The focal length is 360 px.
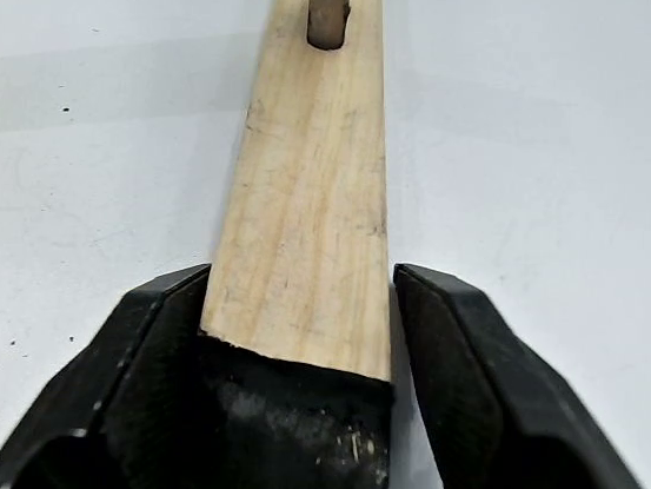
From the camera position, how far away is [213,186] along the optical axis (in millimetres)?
116

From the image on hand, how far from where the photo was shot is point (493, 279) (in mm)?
111

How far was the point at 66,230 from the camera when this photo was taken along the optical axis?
104 mm

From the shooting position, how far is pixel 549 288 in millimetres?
111

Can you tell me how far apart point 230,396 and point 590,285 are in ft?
0.360

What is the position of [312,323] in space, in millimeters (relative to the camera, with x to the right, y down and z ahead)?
(-3, 17, 78)

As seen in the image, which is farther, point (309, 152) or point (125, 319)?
point (309, 152)

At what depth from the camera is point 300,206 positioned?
9.3cm

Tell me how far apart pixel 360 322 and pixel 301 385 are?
0.061ft

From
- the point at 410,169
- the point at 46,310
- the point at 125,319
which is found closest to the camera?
the point at 125,319

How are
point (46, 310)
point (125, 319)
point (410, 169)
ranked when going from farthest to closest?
point (410, 169), point (46, 310), point (125, 319)

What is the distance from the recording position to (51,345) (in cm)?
9.0

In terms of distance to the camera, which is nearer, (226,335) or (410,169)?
(226,335)

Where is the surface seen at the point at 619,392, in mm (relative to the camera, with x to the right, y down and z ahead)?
(80, 40, 99)

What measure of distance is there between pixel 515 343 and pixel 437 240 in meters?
0.057

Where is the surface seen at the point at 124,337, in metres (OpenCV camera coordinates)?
(-0.035, 0.016, 0.061)

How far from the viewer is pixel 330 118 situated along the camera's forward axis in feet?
0.352

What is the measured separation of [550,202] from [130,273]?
136 millimetres

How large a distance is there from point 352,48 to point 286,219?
6.8 centimetres

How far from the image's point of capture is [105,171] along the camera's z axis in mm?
114

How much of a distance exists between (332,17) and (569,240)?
102mm

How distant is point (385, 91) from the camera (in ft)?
0.457
